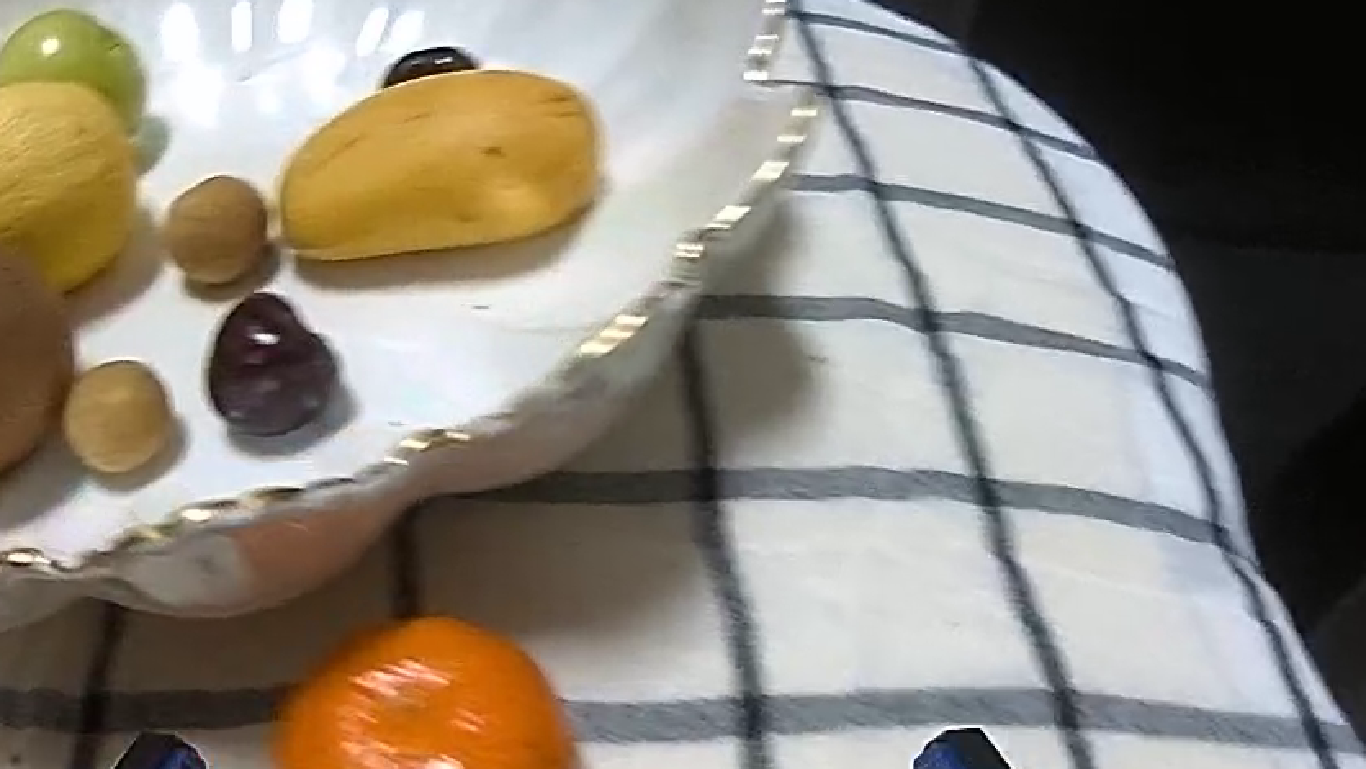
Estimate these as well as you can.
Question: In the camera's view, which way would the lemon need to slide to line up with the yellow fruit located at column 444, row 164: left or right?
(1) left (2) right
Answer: 2

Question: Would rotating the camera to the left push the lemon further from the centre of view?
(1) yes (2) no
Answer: 2

